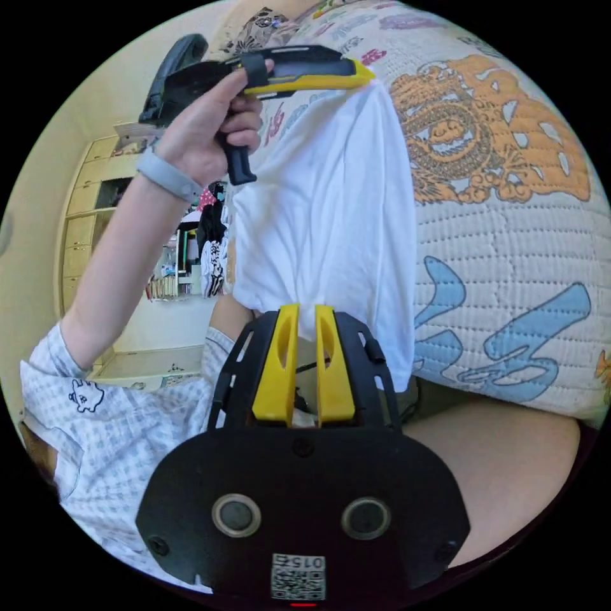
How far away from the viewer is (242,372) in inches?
2.88

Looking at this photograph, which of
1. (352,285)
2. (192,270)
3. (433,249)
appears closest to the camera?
(433,249)

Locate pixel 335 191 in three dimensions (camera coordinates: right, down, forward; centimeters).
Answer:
(3.0, -12.3, 15.8)

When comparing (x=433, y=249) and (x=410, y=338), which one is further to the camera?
(x=410, y=338)

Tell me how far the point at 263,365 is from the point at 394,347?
10.0 cm

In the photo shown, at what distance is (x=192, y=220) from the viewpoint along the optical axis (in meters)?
1.143

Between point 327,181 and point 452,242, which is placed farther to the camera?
point 327,181

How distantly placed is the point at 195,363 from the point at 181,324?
0.742 metres

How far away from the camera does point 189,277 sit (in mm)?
2174

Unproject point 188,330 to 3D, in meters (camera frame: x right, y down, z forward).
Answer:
(-1.945, 0.310, 2.575)

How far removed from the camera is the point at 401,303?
4.59 inches

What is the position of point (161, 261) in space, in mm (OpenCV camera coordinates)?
(-2135, -727, 2076)

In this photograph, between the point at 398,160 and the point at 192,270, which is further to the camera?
the point at 192,270

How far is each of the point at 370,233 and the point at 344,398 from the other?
0.124 meters

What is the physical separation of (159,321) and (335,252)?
10.373 feet

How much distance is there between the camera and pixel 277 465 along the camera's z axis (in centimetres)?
3.9

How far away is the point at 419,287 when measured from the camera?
105 millimetres

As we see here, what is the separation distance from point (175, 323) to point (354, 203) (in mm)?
3148

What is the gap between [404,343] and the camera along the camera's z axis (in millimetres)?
119

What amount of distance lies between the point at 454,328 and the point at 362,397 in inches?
3.08

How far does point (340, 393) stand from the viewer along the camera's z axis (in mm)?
66

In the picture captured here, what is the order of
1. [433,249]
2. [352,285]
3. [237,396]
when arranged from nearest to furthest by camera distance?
[237,396] → [433,249] → [352,285]

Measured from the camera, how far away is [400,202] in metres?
0.107
